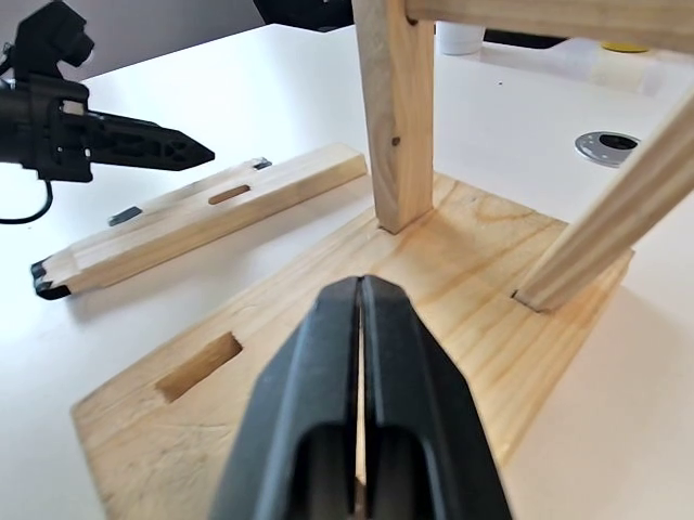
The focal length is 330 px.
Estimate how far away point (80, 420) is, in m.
0.130
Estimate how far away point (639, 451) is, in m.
0.127
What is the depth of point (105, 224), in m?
0.271
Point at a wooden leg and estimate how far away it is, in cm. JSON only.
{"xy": [396, 43], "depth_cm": 13.8}
